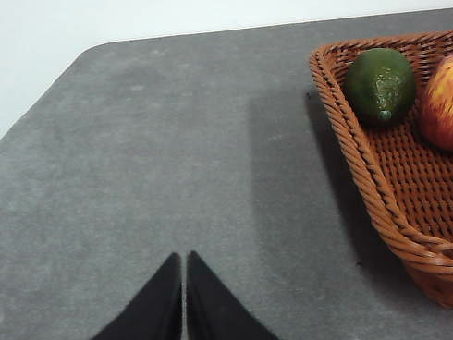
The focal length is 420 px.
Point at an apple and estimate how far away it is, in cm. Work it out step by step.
Location: (447, 96)
Endpoints: (446, 57), (446, 149)
Span in the image = 149 - 57 = 92 px
True span ≈ 6.6 cm
Distance = focal length * true span / span in the image = 420 * 6.6 / 92 = 30.1 cm
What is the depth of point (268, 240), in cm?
28.6
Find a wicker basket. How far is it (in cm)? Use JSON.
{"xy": [414, 186], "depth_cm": 29.7}
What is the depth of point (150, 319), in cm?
8.5
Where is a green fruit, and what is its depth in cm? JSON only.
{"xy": [379, 84], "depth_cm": 33.8}
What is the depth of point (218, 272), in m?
0.268
